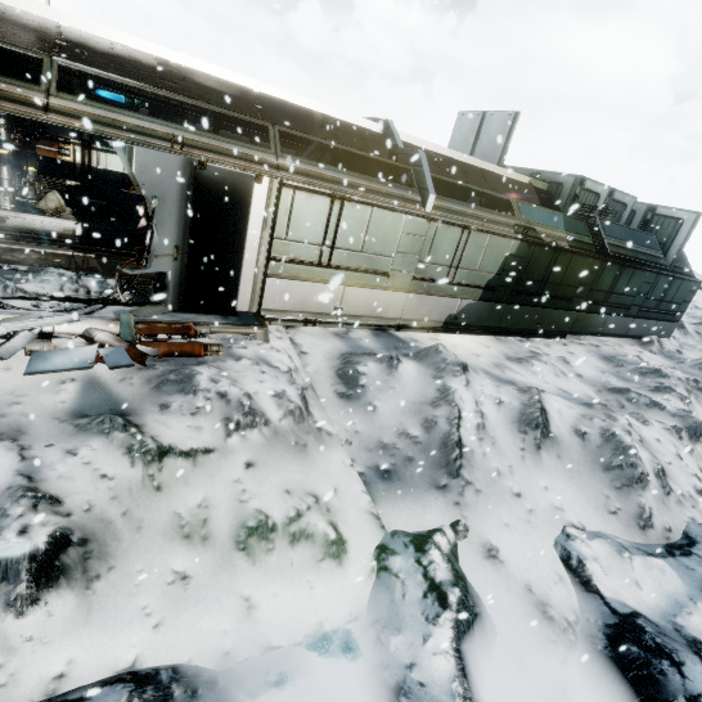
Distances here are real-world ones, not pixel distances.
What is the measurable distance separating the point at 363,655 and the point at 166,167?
23.0 feet

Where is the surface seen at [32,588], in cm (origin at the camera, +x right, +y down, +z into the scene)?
(-263, 196, 340)

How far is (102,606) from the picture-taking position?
3694mm

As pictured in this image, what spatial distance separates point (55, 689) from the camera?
3257 mm

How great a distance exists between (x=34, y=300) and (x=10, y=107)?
9.21 ft

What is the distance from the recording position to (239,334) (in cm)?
781

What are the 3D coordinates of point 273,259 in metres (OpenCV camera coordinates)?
(-1.55, -1.84, 8.18)

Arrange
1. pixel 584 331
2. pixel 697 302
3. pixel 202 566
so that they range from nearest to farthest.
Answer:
pixel 202 566 → pixel 584 331 → pixel 697 302

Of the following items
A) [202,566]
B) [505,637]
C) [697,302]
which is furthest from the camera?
[697,302]

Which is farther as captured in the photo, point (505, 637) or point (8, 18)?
point (8, 18)

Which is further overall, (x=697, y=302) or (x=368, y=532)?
(x=697, y=302)

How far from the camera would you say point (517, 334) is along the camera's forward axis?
42.2 feet

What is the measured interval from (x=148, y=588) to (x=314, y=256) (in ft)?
21.0

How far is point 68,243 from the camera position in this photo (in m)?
11.2

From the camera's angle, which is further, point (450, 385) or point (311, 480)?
point (450, 385)

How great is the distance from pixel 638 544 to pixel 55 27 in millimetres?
13292

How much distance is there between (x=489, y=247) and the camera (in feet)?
35.0

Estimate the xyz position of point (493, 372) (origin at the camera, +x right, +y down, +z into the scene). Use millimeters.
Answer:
(3312, 487, 9629)

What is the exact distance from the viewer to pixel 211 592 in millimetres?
4125

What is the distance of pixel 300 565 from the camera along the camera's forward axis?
463 cm

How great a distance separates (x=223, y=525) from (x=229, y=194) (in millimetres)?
5618

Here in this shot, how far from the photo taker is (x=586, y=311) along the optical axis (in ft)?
45.9

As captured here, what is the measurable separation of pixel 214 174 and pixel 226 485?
209 inches
